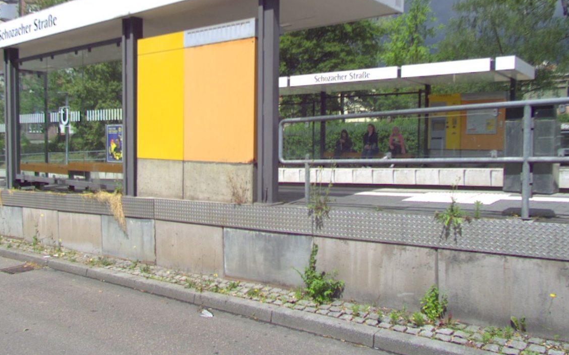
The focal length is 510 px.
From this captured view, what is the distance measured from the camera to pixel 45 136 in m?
9.34

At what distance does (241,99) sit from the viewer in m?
5.55

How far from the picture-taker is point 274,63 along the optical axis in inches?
208

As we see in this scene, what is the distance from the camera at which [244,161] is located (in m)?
5.52

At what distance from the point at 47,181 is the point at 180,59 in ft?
12.5

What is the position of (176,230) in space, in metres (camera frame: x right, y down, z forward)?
(-1.35, 0.65, 6.19)

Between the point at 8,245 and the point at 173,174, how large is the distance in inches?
152

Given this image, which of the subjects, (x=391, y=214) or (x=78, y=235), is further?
(x=78, y=235)

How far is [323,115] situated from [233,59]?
4.22ft

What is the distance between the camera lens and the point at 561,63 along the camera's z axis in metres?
31.1

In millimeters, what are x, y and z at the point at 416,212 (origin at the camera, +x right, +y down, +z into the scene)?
(1117, 285, 4510)

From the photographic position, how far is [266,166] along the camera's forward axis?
17.8 feet

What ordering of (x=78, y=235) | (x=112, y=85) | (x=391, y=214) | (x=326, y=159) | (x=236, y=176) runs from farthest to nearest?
1. (x=112, y=85)
2. (x=78, y=235)
3. (x=236, y=176)
4. (x=326, y=159)
5. (x=391, y=214)

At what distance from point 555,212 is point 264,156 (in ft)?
8.70

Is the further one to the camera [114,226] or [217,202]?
[114,226]

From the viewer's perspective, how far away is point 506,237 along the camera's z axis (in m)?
4.04

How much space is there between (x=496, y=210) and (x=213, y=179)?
9.75 ft

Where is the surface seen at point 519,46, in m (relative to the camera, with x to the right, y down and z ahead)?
(14.93, -8.24, 34.11)

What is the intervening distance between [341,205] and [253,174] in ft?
3.35

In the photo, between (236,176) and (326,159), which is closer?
(326,159)

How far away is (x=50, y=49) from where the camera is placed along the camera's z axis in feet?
29.0

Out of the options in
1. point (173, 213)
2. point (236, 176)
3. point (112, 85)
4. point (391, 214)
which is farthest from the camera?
point (112, 85)

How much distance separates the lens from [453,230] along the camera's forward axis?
4291 millimetres
